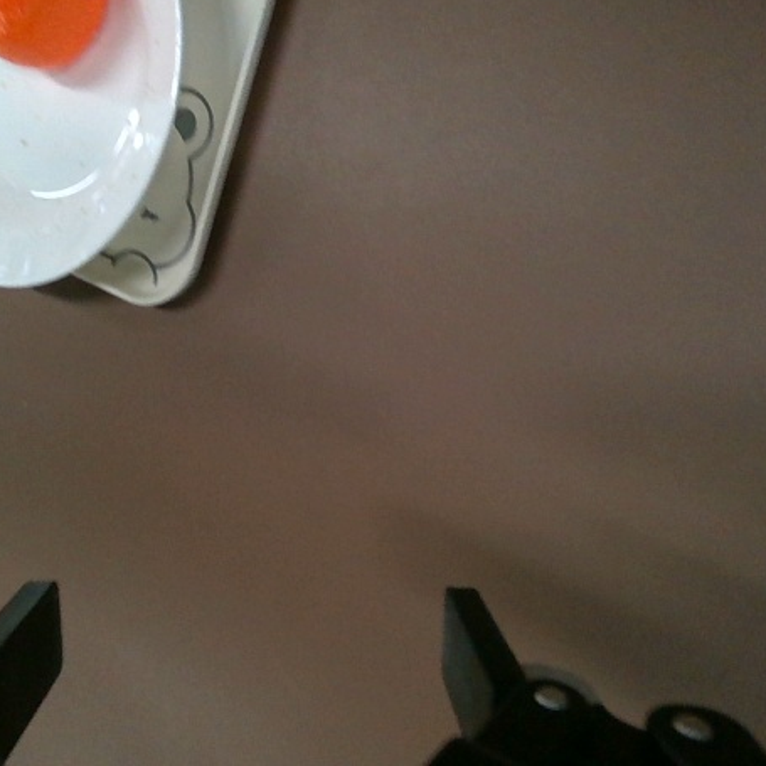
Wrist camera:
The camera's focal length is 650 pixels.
Query: the 3d offset from hand to the orange in hand frame
Result: 11.0 centimeters to the left, 20.5 centimeters up, 15.6 centimeters forward
Query: in gripper-cam coordinates, is the plate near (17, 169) an up move or a down move?
Result: up
Query: Along the approach vector, what's the offset from the TCP to the plate?
Result: 22.9 centimeters
Query: Where does the plate sit, left or right, with respect to the gripper?
Result: left
